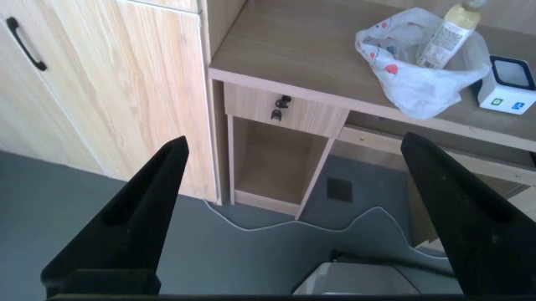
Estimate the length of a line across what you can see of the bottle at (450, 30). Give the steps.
Physical size: about 6.1 cm
Opposite edges: (441, 25), (465, 40)
Size in the image = sqrt((465 - 441)^2 + (40 - 25)^2) = 28 px
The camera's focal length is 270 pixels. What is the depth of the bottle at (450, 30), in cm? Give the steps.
Distance = focal length * physical size / size in the image = 270 * 6.1 / 28 = 58.8 cm
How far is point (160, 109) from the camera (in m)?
0.71
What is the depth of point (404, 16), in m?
0.67
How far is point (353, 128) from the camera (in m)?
0.66
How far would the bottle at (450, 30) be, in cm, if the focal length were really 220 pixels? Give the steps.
Distance = focal length * physical size / size in the image = 220 * 6.1 / 28 = 47.9 cm
